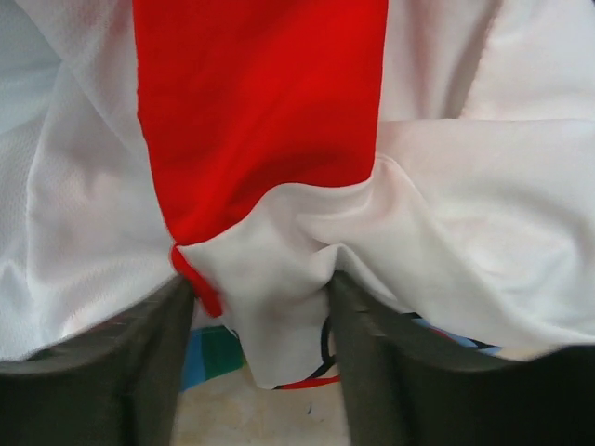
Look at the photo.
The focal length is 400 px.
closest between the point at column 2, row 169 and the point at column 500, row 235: the point at column 500, row 235
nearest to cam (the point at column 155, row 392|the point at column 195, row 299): the point at column 155, row 392
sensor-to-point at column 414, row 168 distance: 14.1 centimetres
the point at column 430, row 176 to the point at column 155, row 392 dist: 10.7 centimetres
